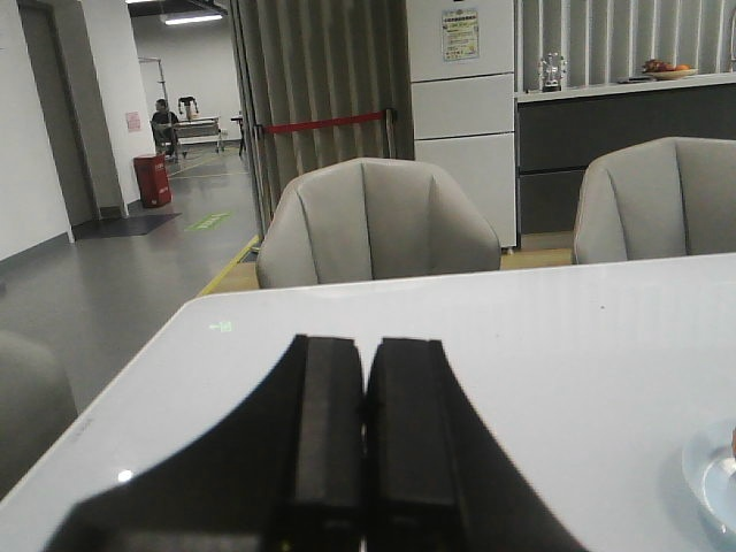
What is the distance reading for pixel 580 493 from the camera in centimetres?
43.1

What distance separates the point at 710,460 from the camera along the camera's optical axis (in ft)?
1.479

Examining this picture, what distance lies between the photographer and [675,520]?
1.304ft

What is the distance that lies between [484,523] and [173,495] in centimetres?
3.7

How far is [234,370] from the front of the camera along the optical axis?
2.246 feet

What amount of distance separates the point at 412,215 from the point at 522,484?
3.731ft

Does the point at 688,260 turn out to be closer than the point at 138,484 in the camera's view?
No

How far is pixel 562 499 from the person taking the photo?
428 mm

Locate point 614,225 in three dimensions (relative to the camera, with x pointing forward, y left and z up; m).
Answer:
(1.074, -0.465, 0.046)

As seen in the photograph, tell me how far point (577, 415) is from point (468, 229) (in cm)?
64.2

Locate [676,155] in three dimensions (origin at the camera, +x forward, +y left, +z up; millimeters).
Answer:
(1117, -605, 186)

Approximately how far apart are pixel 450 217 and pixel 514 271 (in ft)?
0.871

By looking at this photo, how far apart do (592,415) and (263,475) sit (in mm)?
523

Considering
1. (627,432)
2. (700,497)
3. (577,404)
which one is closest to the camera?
(700,497)

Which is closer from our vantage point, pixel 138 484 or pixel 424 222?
pixel 138 484

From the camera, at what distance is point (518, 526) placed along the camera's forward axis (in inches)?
2.66

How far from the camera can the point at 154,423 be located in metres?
0.590

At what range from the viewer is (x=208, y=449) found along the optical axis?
0.076m

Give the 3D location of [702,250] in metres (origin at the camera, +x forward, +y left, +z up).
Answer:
(1.090, -0.638, 0.001)

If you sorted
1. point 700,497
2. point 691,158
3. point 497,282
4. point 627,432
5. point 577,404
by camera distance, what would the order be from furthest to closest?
point 691,158, point 497,282, point 577,404, point 627,432, point 700,497

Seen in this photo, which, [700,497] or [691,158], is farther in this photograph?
[691,158]

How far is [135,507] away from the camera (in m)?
0.064

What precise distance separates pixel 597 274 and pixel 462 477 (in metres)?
0.877
